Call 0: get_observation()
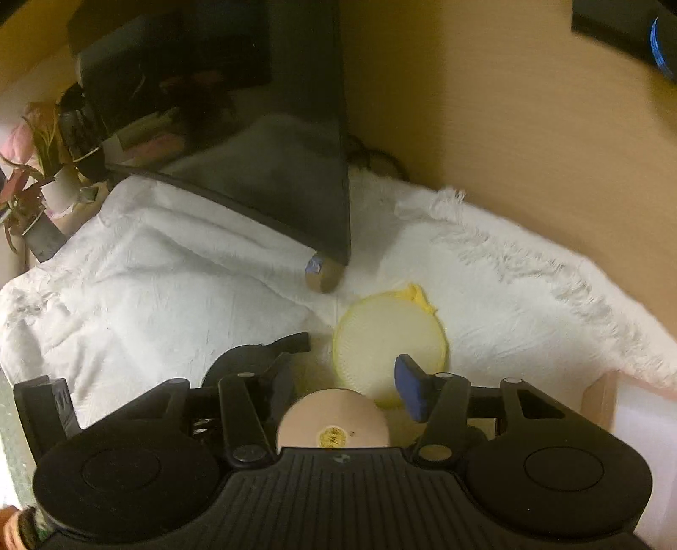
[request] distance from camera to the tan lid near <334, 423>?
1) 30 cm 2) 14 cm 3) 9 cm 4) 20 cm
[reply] 4) 20 cm
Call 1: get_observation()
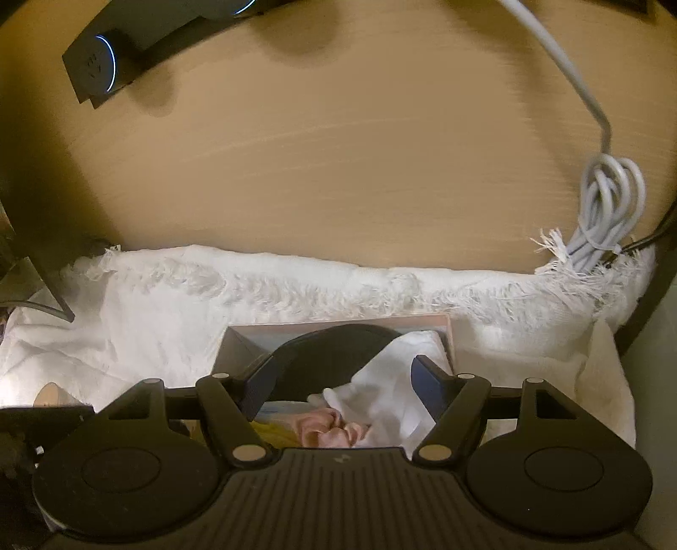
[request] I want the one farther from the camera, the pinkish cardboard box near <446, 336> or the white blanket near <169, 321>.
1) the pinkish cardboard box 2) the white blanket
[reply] 2) the white blanket
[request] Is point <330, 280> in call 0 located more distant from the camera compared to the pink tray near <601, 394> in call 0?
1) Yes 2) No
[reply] 1) Yes
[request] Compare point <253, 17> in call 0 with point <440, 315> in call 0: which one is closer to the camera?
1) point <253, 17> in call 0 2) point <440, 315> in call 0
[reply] 1) point <253, 17> in call 0
